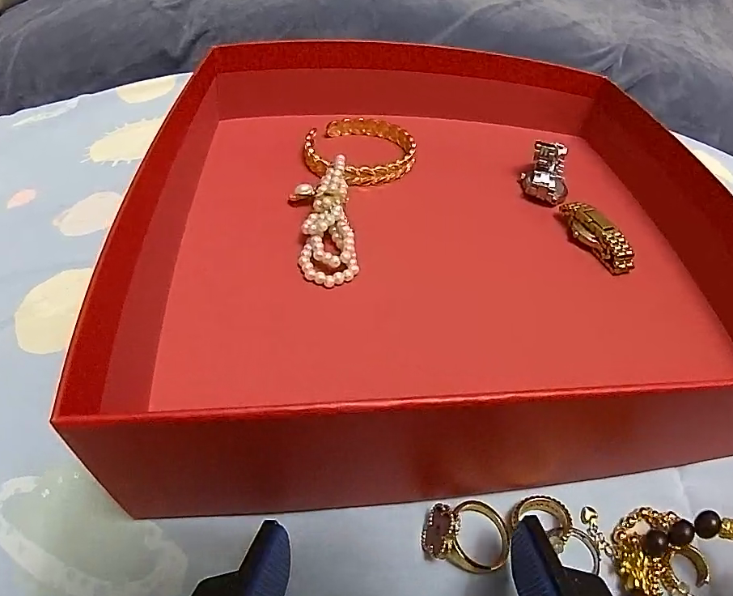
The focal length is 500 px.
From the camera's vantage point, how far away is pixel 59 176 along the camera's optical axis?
0.24 meters

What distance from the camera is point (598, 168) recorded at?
10.95 inches

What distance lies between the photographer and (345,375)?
155mm

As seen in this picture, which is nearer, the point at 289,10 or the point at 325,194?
the point at 325,194

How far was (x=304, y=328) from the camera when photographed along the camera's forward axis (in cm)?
16.7

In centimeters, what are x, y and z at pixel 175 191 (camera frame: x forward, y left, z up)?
(18.9, 7.6, 4.5)

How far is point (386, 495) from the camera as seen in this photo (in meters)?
0.12

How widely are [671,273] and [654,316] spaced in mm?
41

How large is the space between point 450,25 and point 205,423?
0.76m

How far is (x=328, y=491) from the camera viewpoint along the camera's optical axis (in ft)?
0.38

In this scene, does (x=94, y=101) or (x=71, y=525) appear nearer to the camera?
(x=71, y=525)

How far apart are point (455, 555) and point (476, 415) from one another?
0.04 meters

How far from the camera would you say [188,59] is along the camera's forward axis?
27.13 inches

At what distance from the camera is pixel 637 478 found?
5.29 inches

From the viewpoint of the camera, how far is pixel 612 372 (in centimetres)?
16.4

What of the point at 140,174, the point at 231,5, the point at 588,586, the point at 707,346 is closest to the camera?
the point at 588,586

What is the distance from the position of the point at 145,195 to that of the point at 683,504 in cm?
20.1

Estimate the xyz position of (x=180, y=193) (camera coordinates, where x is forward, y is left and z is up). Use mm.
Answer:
(196, 76, 46)

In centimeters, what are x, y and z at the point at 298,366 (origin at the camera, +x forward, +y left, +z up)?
(15.6, 2.1, -2.1)

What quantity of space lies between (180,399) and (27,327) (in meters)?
0.08

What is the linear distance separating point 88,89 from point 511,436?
2.803 feet

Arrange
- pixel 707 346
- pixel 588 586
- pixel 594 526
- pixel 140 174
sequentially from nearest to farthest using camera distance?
pixel 588 586 < pixel 594 526 < pixel 140 174 < pixel 707 346

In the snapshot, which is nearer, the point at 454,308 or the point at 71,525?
the point at 71,525
